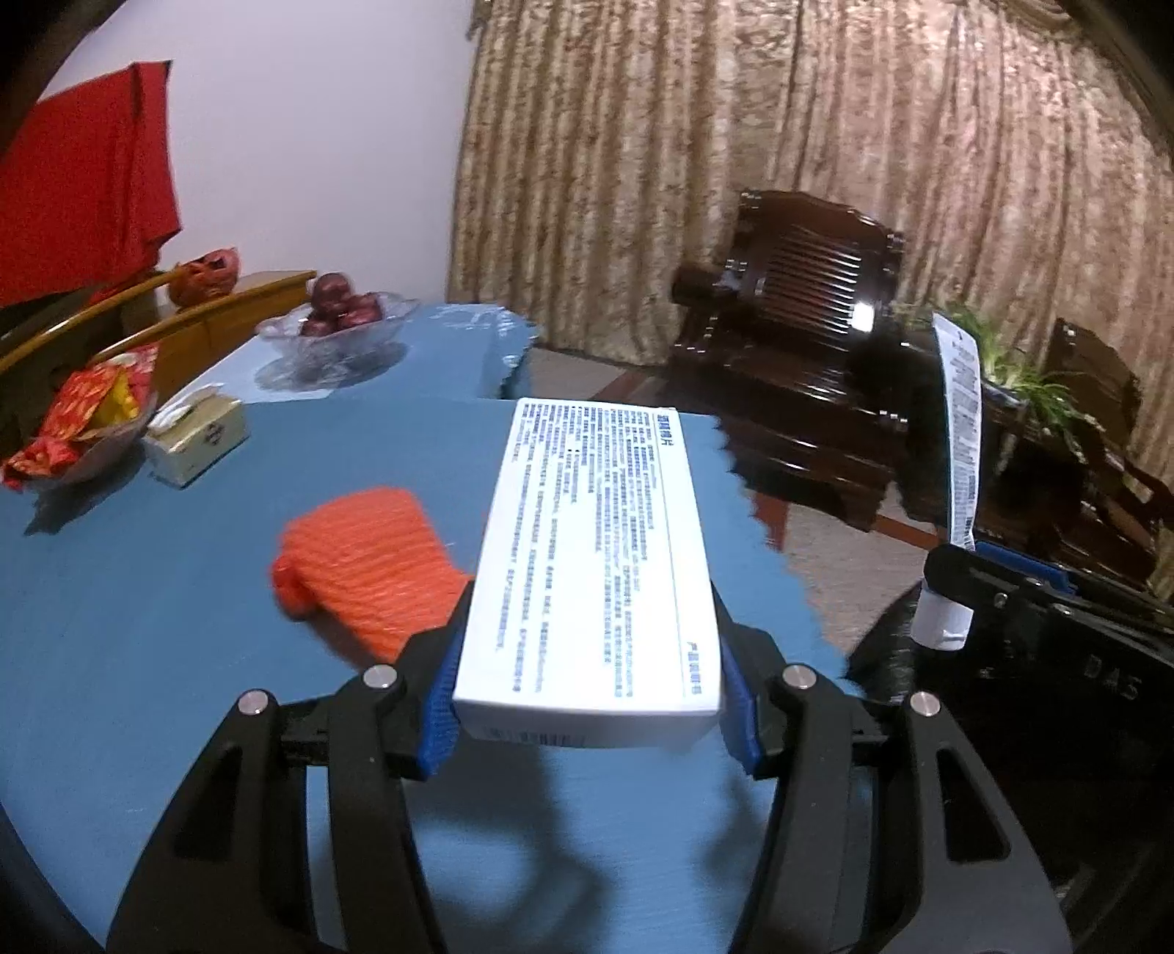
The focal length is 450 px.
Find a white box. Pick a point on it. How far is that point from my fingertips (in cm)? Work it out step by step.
Where the fingertips would meet: pixel (589, 599), depth: about 13.1 cm
White box: pixel (593, 624), depth: about 9.1 cm
Ahead = object depth - fingertip depth = 9.1 - 13.1 = -4.0 cm
Right of the fingertips: about 0.1 cm
Down from the fingertips: about -0.5 cm
Straight-line distance = sqrt(ahead^2 + right^2 + down^2) = sqrt((-4.0)^2 + 0.1^2 + (-0.5)^2) = 4.0 cm
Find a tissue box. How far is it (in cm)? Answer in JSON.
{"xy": [210, 428], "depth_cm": 36.4}
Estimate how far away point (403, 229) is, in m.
1.908
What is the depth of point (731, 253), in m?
1.595
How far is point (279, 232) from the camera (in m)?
1.265
